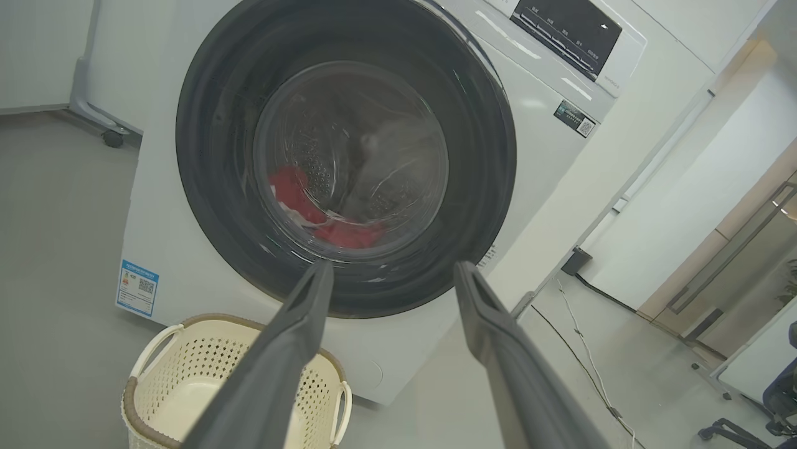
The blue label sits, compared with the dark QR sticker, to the left in the photo.
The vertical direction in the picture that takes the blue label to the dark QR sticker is up.
